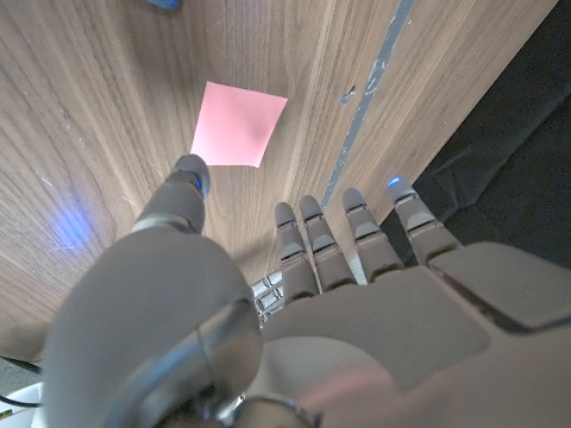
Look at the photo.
What's the depth of the note at column 238, row 125 in this frame, in millimetres? Use a full sentence. Seen from the camera, the note at column 238, row 125 lies at a depth of 238 millimeters.
Find the distance between the note at column 238, row 125 and the spot at column 462, row 32. Report lengths in millimetres. Use a full sentence. The note at column 238, row 125 and the spot at column 462, row 32 are 256 millimeters apart.
which is deeper the spot at column 181, row 29 or the spot at column 462, row 32
Use a full sentence. Seen from the camera, of the spot at column 181, row 29 and the spot at column 462, row 32 the further one is the spot at column 462, row 32.
how far apart the spot at column 359, row 186 and the spot at column 181, row 29
Report lengths in millimetres. Use a full sentence. The segment joining the spot at column 359, row 186 and the spot at column 181, row 29 has a length of 356 millimeters.
The spot at column 246, row 213: how much farther than the spot at column 5, row 202, in millimetres? Use a full sentence. The depth of the spot at column 246, row 213 exceeds that of the spot at column 5, row 202 by 163 millimeters.
Find the distance between the spot at column 170, row 65 and the camera. Report lengths in millimetres. Use a full sentence. The camera's distance to the spot at column 170, row 65 comes out to 176 millimeters.
how far is the spot at column 246, row 213 from the spot at column 145, row 164 in real life
Report lengths in millimetres. Use a full sentence. The distance of the spot at column 145, row 164 from the spot at column 246, row 213 is about 151 millimeters.
What's the range from the camera to the spot at column 359, row 186, in millimetres? Use a full sentence. The picture puts the spot at column 359, row 186 at a depth of 458 millimeters.
